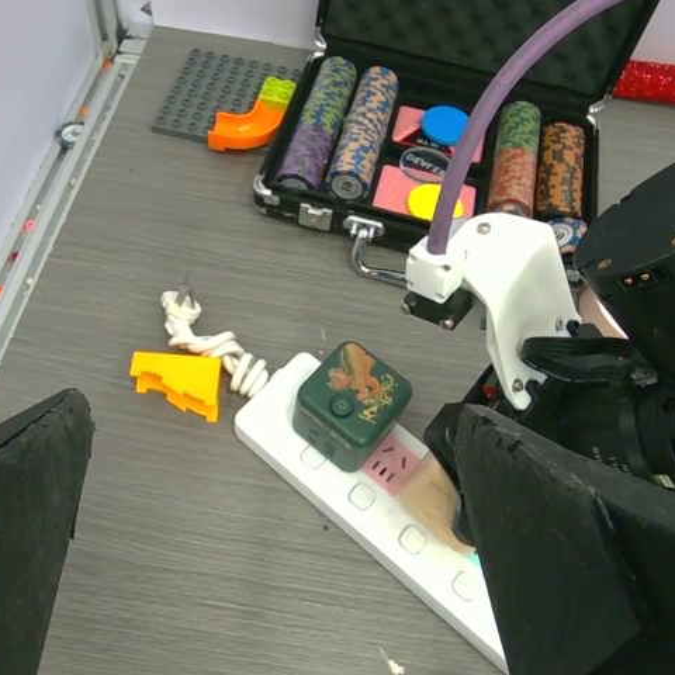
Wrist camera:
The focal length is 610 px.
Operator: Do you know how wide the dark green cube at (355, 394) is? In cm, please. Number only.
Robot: 5.7
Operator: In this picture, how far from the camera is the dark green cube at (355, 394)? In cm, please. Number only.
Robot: 37.7
